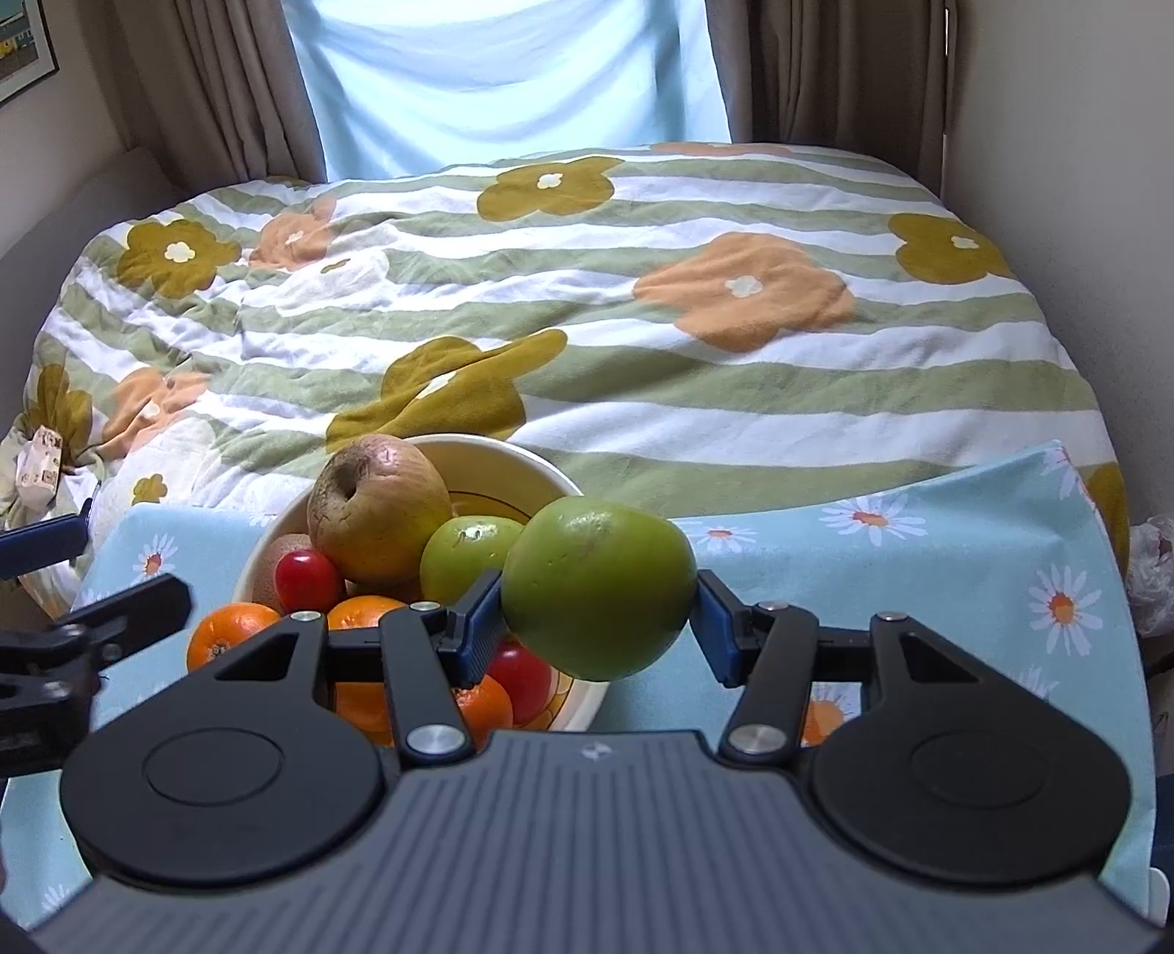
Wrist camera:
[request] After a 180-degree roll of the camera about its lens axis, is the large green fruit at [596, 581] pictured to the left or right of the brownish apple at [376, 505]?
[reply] left
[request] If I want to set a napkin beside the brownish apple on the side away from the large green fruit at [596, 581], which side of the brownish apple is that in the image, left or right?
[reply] left
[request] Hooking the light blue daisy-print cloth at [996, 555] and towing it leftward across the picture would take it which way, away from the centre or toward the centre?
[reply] toward the centre
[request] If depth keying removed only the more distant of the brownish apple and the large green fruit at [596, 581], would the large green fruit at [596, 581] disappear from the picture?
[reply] no
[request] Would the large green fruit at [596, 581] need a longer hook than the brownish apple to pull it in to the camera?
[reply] no
